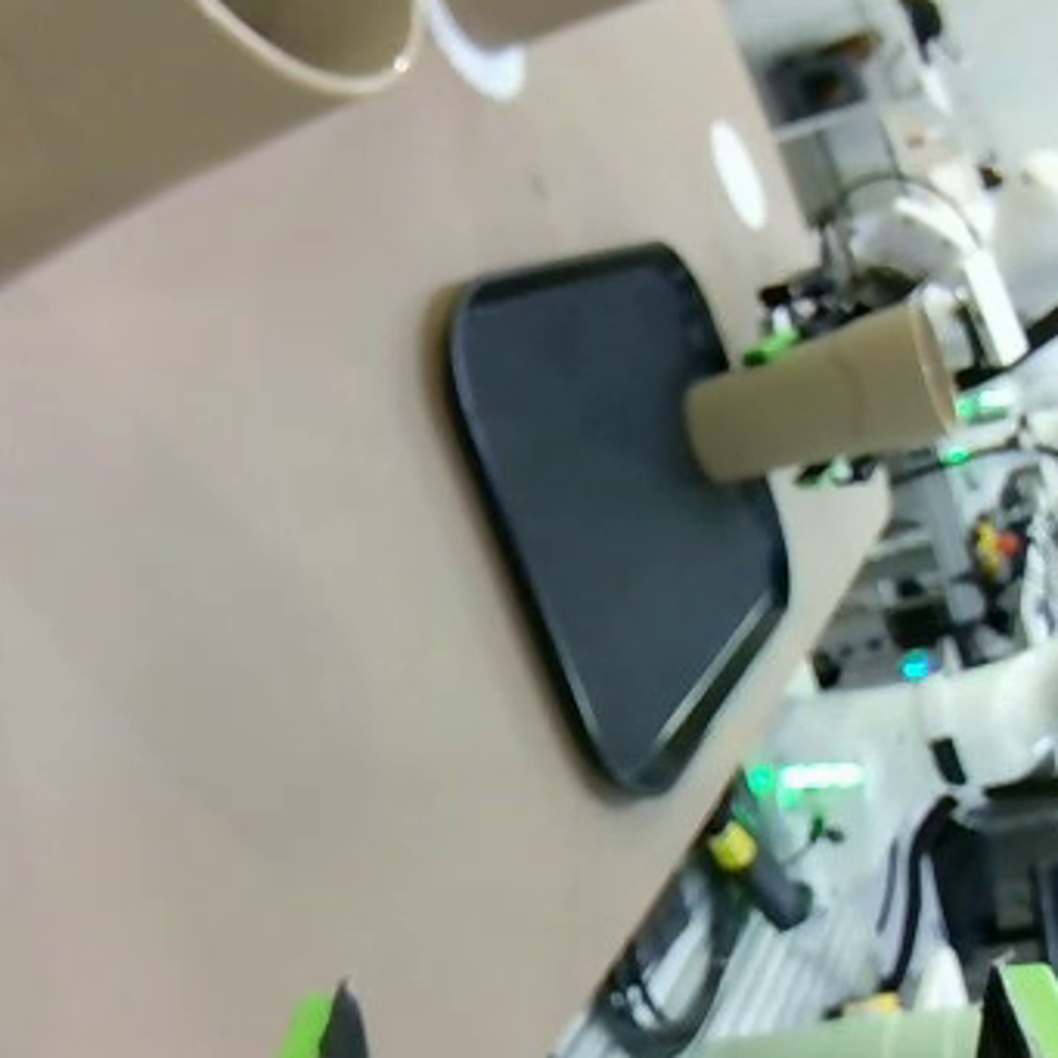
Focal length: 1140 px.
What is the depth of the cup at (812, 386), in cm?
69.6
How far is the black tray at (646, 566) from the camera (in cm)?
61.3
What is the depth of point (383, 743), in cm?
40.5
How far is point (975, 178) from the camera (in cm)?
221.8
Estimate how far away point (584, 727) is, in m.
0.512
